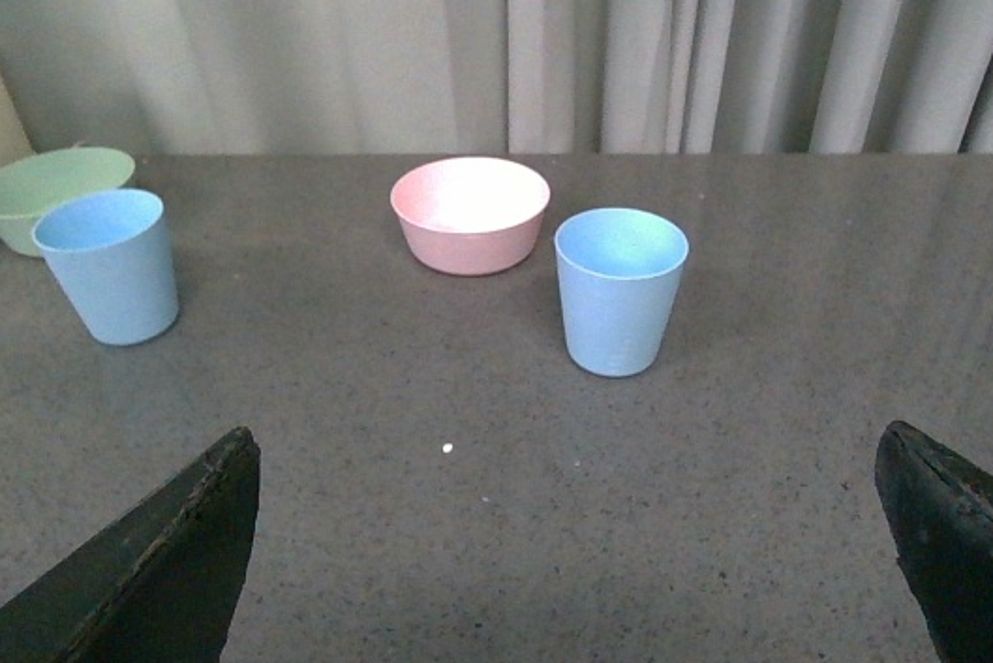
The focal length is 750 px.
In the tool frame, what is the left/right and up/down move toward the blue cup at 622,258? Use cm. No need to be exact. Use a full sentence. The alignment correction needed for the blue cup at 622,258 in the tool frame is 7 cm to the right and 16 cm down.
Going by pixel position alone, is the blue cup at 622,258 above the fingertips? Yes.
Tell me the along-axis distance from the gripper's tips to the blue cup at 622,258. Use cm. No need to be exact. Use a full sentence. To be level with the blue cup at 622,258, the gripper must still advance 34 cm.
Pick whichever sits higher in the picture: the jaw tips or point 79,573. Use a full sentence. The jaw tips are higher in the picture.
